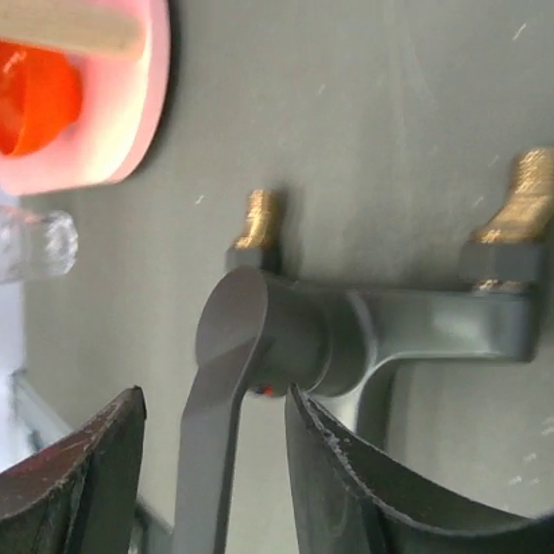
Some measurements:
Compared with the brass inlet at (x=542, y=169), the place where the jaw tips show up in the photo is lower.
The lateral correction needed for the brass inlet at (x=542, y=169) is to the right.
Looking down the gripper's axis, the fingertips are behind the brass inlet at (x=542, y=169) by 3 inches.
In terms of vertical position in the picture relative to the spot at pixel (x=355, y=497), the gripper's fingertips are further up.
